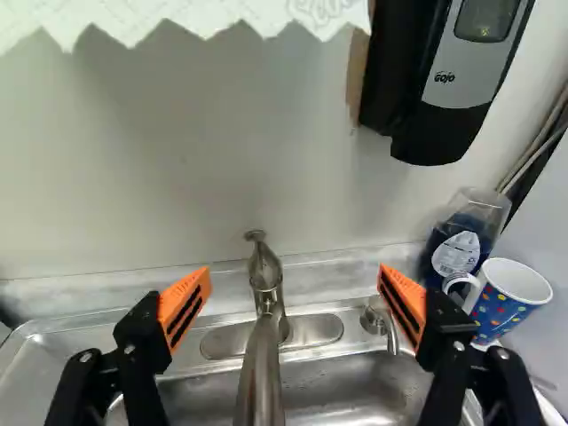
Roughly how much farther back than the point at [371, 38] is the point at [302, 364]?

12.9cm

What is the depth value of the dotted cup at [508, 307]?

29.9cm

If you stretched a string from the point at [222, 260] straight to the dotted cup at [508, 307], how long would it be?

46.8cm

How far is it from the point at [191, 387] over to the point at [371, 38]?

56.5cm

